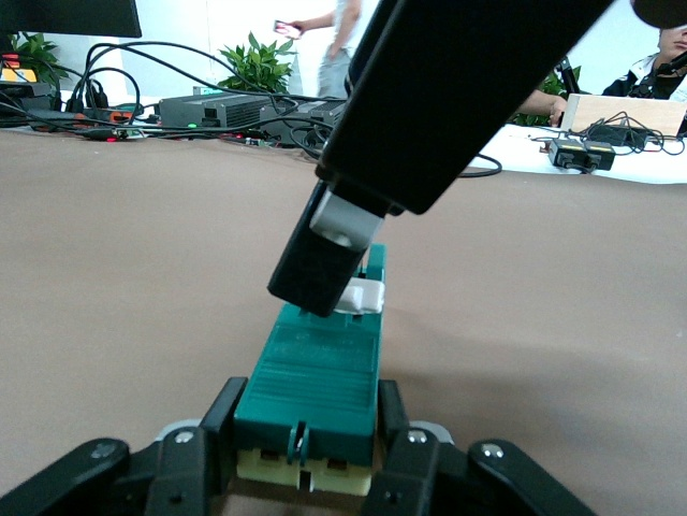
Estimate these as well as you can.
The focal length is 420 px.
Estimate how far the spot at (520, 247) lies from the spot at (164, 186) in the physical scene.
Approximately 0.349 m.

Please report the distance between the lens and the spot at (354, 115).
Approximately 0.104 m.

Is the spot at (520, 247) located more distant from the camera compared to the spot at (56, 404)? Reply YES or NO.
YES.

